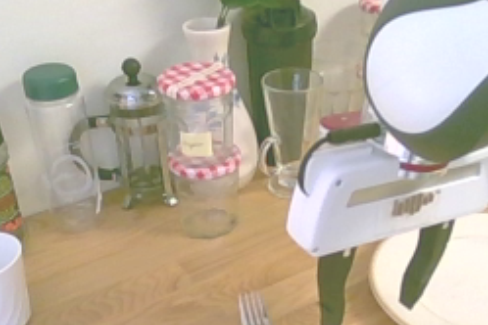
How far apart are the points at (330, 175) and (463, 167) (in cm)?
13.7
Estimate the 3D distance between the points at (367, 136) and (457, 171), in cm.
10.2
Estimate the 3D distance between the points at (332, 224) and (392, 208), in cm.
5.8
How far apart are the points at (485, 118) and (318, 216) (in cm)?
18.4
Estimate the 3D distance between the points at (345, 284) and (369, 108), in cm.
14.8
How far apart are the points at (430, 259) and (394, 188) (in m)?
0.107
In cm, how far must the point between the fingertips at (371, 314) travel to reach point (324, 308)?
5.3
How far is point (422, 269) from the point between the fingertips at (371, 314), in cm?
6.1
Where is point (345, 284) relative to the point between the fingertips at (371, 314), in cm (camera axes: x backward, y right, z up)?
6.0, -2.8, 2.7
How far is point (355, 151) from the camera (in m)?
0.563
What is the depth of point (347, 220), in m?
0.578
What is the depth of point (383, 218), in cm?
59.8
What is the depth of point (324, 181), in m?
0.546
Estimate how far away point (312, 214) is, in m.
0.558
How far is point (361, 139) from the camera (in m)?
0.558
